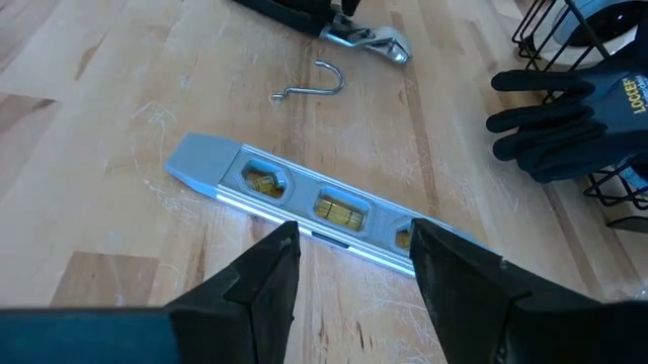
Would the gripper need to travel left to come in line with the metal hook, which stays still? yes
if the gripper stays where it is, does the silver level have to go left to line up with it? no
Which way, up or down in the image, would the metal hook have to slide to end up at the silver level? down
